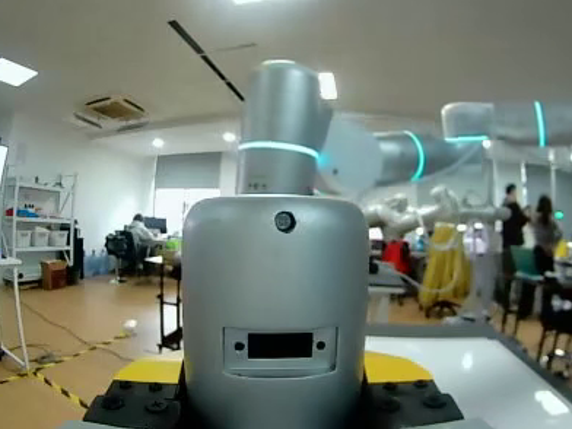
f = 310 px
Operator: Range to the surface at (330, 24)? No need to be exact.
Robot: Close to 215 cm.
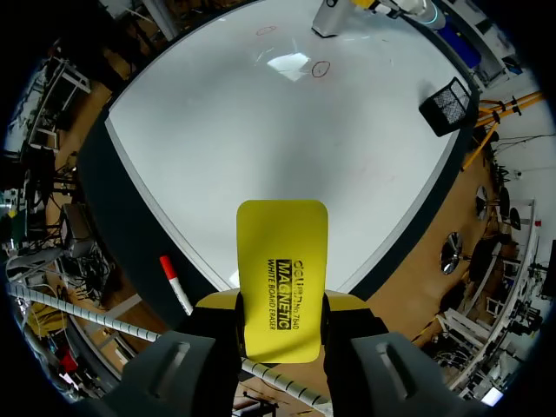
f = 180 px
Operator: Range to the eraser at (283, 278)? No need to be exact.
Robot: Close to 9 cm.
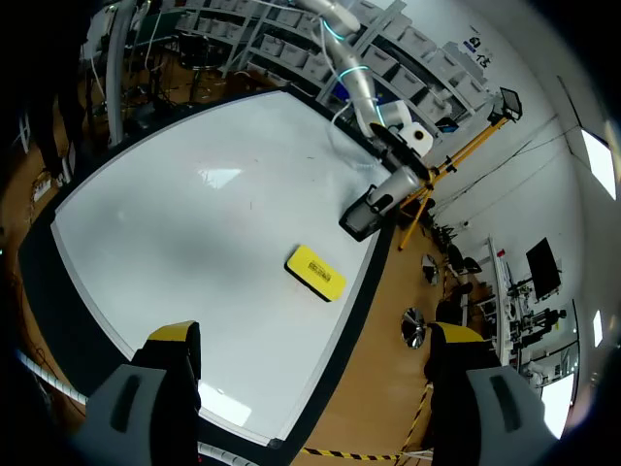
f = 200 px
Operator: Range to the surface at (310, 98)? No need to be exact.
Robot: Close to 72 cm.
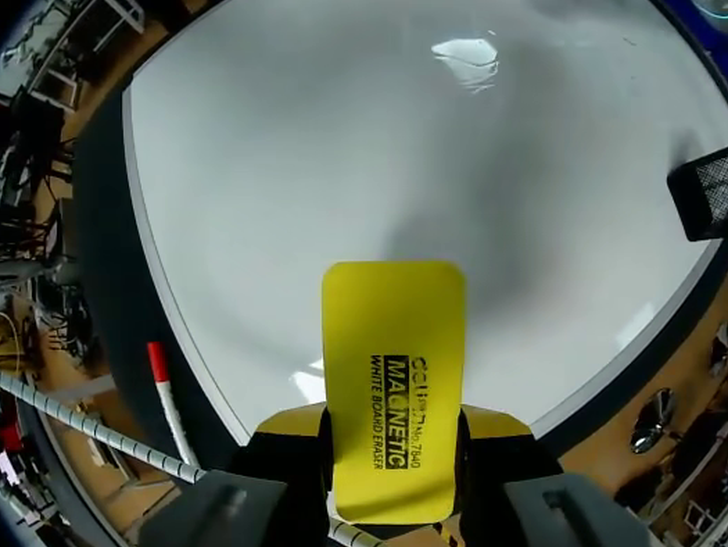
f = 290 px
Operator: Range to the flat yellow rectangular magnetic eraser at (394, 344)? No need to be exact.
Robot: Close to 9 cm.
